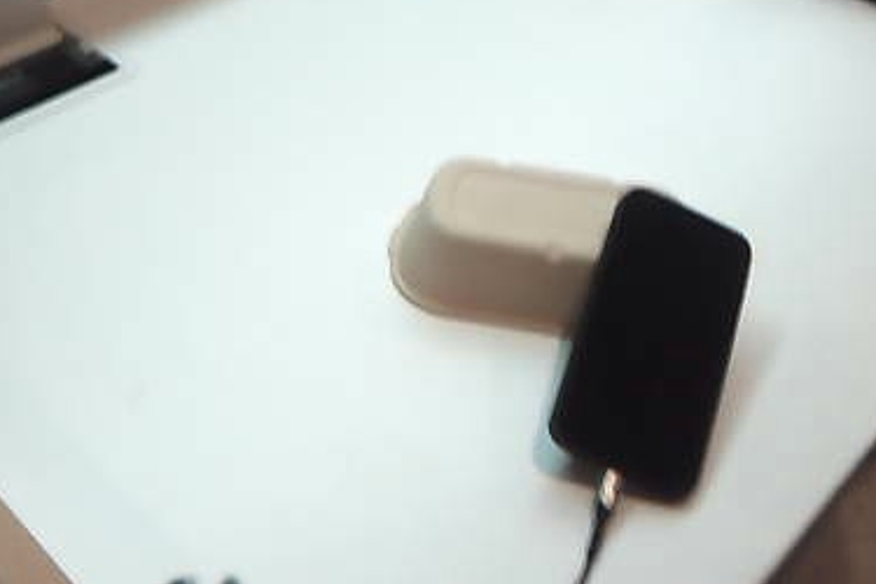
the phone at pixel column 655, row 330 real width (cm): 8.3
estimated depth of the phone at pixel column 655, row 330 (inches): 22.1
